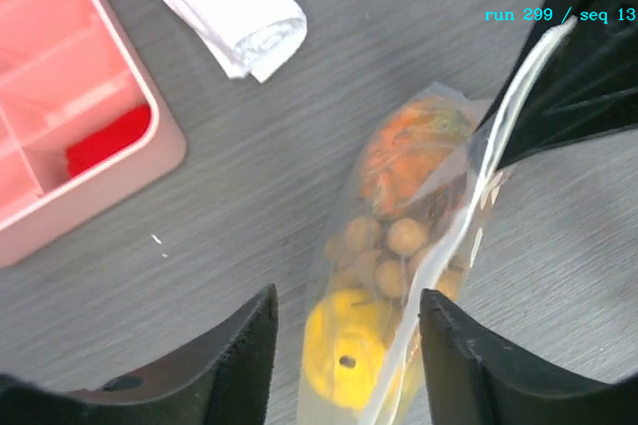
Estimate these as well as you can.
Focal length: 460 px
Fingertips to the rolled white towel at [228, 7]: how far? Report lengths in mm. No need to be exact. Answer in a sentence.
The separation between the fingertips and the rolled white towel at [228, 7] measures 343mm.

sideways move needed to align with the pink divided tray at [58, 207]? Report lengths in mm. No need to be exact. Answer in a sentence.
Measured sideways from the fingers, the position of the pink divided tray at [58, 207] is 242mm to the left.

